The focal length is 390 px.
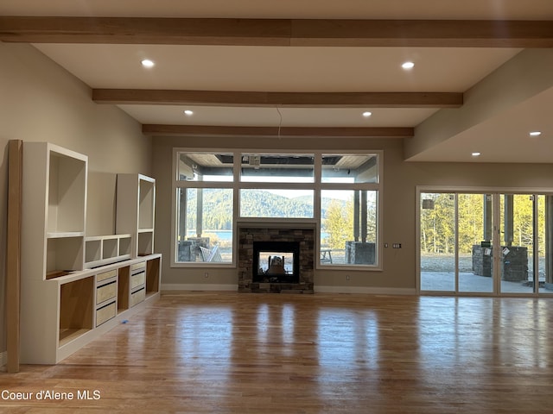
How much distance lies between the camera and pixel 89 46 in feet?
13.1

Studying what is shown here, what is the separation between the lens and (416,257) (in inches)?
310

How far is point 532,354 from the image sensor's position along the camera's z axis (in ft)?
14.0

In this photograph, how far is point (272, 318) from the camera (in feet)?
18.5

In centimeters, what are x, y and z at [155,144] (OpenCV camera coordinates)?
(-250, -130, 802)

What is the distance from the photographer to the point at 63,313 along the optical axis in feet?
14.9

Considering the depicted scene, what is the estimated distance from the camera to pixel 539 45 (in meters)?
3.30

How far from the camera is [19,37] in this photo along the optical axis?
3432 millimetres

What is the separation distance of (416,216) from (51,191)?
255 inches

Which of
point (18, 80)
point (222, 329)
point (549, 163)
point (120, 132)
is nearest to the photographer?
point (18, 80)

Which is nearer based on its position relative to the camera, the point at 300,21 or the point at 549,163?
the point at 300,21

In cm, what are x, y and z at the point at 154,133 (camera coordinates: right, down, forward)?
(-234, -141, 740)

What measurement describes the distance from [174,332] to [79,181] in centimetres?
217

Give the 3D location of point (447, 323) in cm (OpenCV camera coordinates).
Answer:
(244, 168, 554)

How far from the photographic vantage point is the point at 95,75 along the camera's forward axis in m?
4.85

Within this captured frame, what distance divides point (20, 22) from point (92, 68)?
1311 mm

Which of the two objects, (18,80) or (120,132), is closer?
(18,80)

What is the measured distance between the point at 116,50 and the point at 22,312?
281 cm

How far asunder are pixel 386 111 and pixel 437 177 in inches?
102

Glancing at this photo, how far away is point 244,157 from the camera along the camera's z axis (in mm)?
8109

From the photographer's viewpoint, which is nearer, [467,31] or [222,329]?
[467,31]

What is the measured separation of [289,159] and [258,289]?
108 inches

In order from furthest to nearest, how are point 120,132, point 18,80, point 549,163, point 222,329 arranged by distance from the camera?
point 549,163 > point 120,132 > point 222,329 > point 18,80
